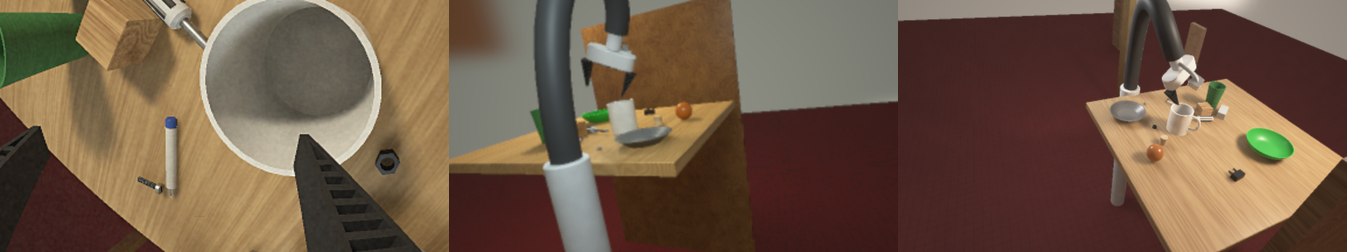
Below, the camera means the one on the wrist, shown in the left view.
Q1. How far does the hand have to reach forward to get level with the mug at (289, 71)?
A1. about 0.109 metres

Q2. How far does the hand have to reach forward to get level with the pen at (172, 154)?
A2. about 0.126 metres

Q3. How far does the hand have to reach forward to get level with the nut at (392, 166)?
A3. about 0.060 metres

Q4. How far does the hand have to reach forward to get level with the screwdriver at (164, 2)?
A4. about 0.144 metres

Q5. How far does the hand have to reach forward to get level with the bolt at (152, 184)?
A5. about 0.130 metres

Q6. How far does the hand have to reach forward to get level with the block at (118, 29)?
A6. about 0.127 metres

